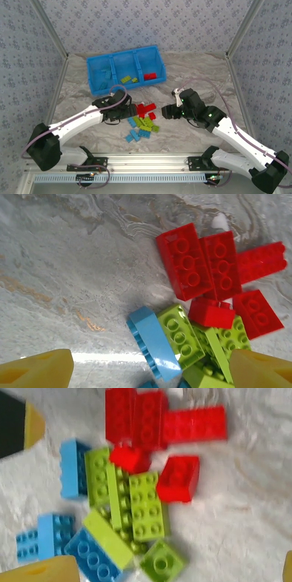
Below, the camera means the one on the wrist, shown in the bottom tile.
The small green brick at pixel <163, 562> lies ahead of the gripper tips, along the gripper axis, by 12.7 centimeters.
Measured left/right from the fingertips, the small green brick at pixel <163, 562> sits 1.3 centimeters left.
